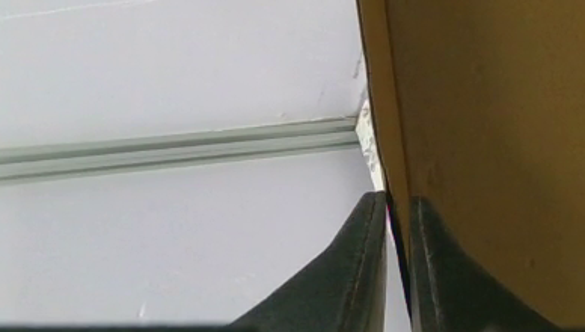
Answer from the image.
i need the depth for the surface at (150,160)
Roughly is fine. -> 82 cm
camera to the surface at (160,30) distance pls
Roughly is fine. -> 68 cm
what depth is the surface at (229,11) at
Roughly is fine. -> 68 cm
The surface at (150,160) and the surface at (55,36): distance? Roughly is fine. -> 21 cm
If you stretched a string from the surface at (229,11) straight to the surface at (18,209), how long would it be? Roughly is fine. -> 33 cm
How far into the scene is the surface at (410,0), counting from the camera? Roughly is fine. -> 20 cm
